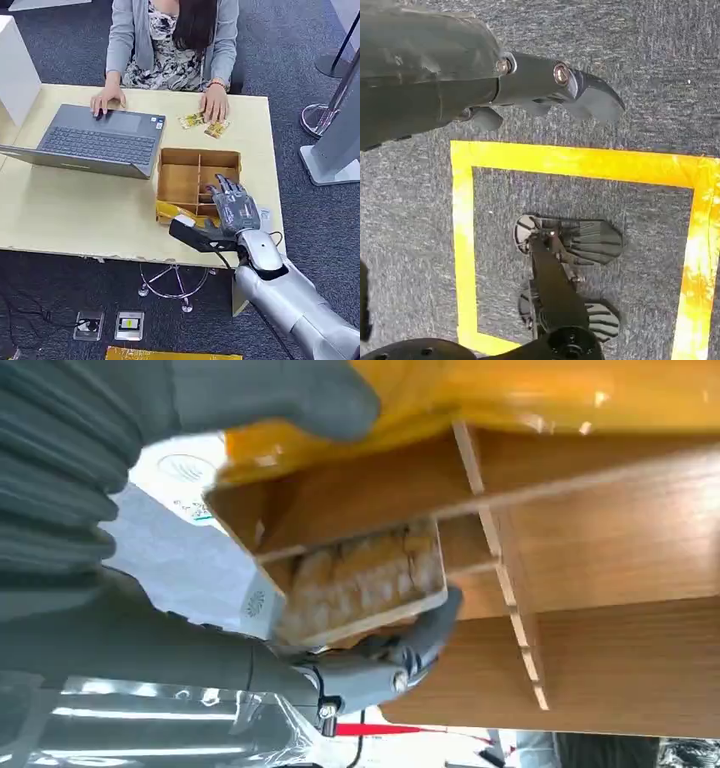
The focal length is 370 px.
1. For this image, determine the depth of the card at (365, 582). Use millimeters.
102 mm
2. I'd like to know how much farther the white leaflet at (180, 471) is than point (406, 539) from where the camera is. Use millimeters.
70 mm
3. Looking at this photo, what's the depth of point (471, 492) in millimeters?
111 mm
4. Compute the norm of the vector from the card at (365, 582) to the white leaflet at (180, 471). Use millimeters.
133 mm
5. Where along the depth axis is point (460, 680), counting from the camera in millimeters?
205 mm
